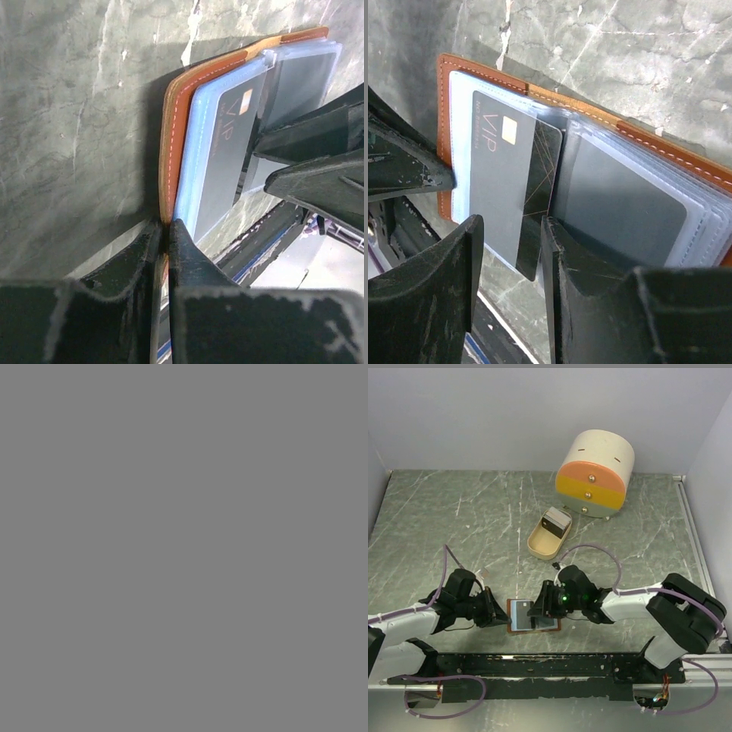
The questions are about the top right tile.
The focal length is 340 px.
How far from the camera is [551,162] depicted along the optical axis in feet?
0.446

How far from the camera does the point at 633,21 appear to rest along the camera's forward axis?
0.358 feet

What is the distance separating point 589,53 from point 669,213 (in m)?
0.063

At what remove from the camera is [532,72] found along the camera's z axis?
0.478ft

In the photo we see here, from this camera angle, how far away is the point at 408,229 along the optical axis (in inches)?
12.59

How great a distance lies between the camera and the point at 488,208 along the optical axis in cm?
17.8

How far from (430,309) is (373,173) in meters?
0.147

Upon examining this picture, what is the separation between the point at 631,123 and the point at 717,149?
29 mm

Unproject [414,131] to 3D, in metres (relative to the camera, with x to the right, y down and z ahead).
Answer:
(-0.081, -0.030, 0.192)

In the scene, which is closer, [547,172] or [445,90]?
[547,172]

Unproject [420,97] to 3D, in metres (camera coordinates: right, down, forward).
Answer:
(-0.090, -0.059, 0.227)

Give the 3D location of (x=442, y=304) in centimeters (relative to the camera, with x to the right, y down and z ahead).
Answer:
(-2.5, 2.8, 7.5)

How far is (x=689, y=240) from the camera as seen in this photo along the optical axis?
10.4cm

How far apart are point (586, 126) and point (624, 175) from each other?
23 millimetres

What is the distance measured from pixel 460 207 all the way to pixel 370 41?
172 mm

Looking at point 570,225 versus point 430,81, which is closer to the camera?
point 570,225

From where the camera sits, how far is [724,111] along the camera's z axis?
9.9 cm

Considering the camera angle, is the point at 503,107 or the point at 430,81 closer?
the point at 503,107

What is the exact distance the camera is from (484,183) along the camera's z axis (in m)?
0.172

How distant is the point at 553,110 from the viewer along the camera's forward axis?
0.132 m

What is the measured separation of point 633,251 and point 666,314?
92mm

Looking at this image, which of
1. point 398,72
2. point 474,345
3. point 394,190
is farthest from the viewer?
point 474,345

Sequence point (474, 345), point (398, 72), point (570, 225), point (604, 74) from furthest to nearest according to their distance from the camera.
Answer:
point (474, 345) > point (398, 72) > point (570, 225) > point (604, 74)
